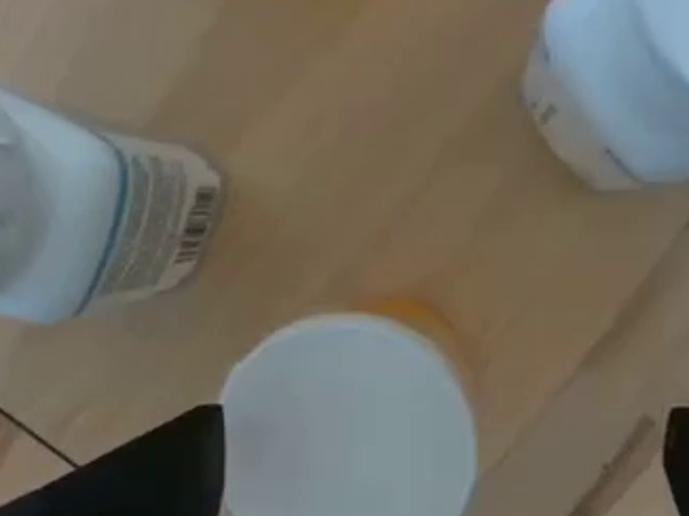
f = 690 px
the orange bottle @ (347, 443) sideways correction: left by 18 millimetres
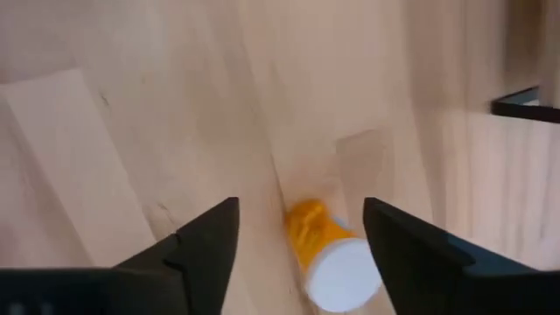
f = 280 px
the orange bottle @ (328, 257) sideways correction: right by 15 millimetres
